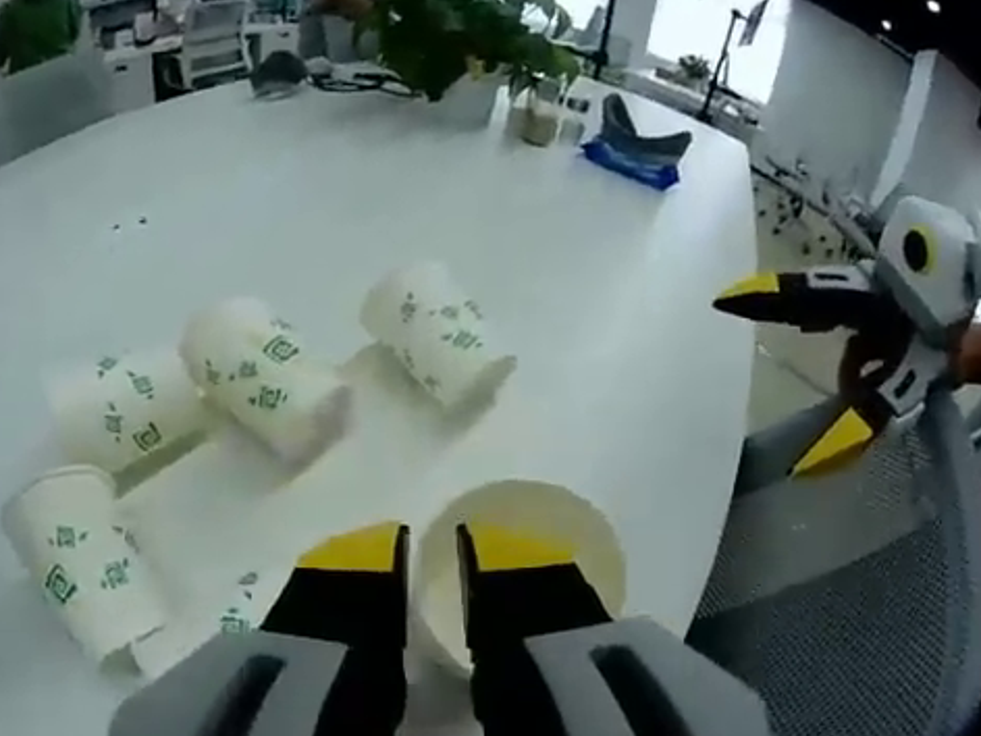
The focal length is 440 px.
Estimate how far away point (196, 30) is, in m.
1.982
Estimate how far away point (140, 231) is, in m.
0.391
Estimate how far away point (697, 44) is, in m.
3.666
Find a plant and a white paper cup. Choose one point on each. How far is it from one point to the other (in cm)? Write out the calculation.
Plant: pixel (443, 25), depth: about 54.7 cm
White paper cup: pixel (429, 323), depth: about 25.0 cm
Offset across the image: about 43.4 cm
Depth offset = 54.7 - 25.0 = 29.7 cm
Distance = sqrt(offset across the image^2 + depth offset^2) = sqrt(43.4^2 + 29.7^2) = 52.6 cm
